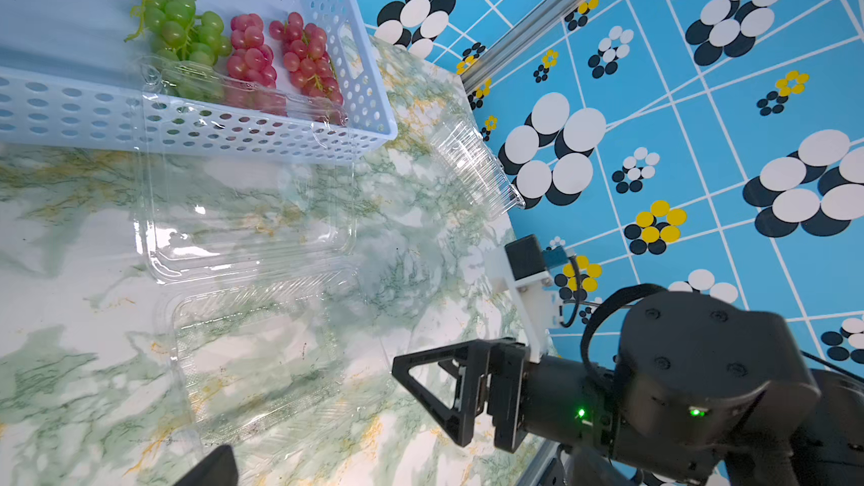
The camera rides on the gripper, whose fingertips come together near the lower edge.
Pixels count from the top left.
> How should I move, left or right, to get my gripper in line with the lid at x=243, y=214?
Left
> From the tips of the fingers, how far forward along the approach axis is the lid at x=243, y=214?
25.6 centimetres
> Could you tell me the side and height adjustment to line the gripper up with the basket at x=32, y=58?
26.7 centimetres left and 10.5 centimetres up
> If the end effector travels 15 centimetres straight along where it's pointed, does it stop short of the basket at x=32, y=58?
Yep
